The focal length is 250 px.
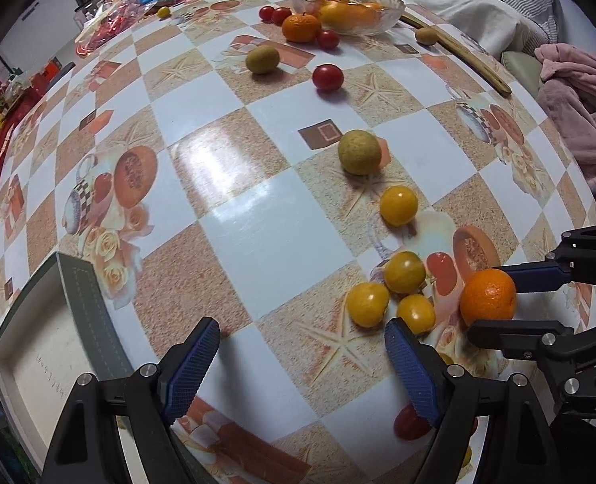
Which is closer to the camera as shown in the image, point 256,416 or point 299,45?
point 256,416

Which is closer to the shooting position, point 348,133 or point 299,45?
point 348,133

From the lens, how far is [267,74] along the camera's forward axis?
0.169 metres

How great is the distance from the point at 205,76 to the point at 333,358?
0.237 m

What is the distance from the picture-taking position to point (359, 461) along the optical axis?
0.101 meters

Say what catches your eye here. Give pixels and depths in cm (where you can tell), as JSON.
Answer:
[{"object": "wooden stick", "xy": [459, 52]}, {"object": "green-yellow fruit", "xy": [359, 151], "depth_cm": 12.6}, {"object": "red tomato", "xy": [408, 421], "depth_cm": 10.6}, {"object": "glass bowl", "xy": [383, 22]}, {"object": "mandarin", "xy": [300, 27]}, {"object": "green-edged open box", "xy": [80, 300]}]

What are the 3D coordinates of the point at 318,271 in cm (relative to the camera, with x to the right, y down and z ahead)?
(1.1, 1.6, 13.1)

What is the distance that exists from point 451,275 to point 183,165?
0.186 metres

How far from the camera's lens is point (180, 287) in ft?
0.419

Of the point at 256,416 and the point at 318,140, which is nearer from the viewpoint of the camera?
the point at 256,416

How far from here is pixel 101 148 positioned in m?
0.154

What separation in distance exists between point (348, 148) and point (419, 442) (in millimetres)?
187

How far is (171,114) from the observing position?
0.159m

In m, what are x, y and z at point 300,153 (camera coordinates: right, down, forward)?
(0.001, -0.056, 0.149)

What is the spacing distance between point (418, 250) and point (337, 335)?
0.069m

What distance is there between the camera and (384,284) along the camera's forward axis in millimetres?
129

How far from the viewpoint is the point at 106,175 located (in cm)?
14.7

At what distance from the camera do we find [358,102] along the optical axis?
161 mm
